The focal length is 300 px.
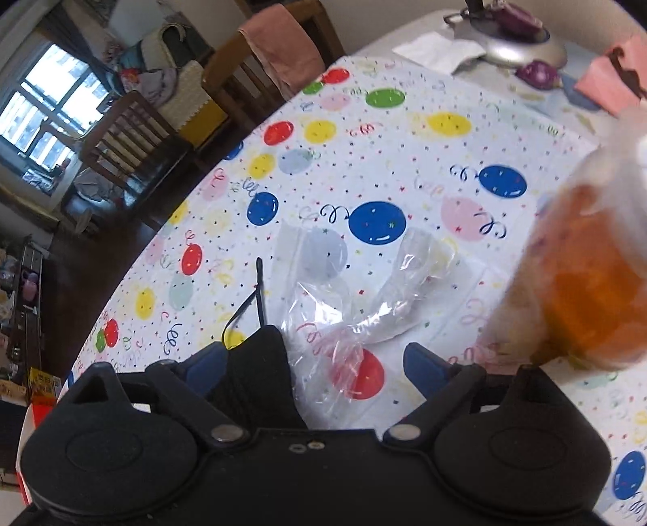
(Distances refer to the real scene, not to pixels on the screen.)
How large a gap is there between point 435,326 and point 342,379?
0.073 m

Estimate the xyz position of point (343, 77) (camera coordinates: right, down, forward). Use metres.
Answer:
(0.036, -0.267, 0.339)

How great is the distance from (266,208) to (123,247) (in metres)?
2.130

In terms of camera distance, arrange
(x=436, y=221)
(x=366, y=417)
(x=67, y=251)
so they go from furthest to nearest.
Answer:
(x=67, y=251)
(x=436, y=221)
(x=366, y=417)

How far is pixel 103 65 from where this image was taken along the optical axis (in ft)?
8.202

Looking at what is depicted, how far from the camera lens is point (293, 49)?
0.656m

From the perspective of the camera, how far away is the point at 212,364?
112 millimetres

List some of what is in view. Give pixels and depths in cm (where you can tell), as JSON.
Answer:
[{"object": "mask", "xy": [255, 375], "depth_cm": 22.3}, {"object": "orange drink bottle", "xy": [590, 275]}, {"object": "bag", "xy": [394, 307], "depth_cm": 20.7}]

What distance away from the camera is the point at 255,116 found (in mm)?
755

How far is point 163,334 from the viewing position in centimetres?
29.7

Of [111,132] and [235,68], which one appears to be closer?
[235,68]

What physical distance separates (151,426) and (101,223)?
3.099m

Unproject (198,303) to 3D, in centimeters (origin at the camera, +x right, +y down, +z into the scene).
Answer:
(-12.0, 2.7, 29.0)

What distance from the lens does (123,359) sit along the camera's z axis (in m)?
0.316

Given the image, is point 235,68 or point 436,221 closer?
point 436,221

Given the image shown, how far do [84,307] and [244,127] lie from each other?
7.018 feet

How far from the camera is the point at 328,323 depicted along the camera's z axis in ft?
0.733

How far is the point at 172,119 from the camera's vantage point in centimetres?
130.4
